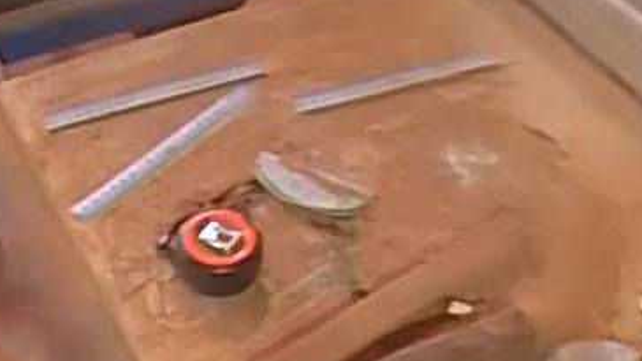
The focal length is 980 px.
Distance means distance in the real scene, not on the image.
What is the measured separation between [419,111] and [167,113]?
20.9 cm

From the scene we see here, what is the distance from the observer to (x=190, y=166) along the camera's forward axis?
0.772 meters

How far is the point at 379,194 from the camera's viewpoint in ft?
2.524

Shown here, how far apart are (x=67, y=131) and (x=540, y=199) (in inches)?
14.67

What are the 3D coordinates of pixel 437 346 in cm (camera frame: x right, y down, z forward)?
(7.4, 10.8, 66.7)

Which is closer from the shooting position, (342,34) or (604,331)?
(604,331)

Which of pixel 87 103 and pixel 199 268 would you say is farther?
pixel 87 103

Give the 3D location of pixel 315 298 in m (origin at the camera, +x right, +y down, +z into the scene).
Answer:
(-0.005, 0.083, 0.700)

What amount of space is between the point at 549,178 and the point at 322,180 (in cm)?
17.8

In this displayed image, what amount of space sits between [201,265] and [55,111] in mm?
206

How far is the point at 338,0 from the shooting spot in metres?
0.948

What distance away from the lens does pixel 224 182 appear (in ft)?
2.493

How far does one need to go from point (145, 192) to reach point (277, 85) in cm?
16.4

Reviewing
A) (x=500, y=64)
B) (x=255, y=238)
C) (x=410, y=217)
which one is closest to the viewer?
(x=255, y=238)

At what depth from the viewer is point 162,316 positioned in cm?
66.9

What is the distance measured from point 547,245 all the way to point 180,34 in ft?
1.192

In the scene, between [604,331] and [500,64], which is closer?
[604,331]

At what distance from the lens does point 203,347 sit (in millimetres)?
657

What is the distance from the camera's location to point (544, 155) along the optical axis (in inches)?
32.36

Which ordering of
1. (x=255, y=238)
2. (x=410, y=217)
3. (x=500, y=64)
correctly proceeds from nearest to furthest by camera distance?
(x=255, y=238)
(x=410, y=217)
(x=500, y=64)

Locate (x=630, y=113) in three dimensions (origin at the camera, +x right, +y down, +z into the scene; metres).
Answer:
(0.252, -0.056, 0.860)

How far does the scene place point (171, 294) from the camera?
689 mm

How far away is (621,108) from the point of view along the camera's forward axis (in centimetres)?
86.3
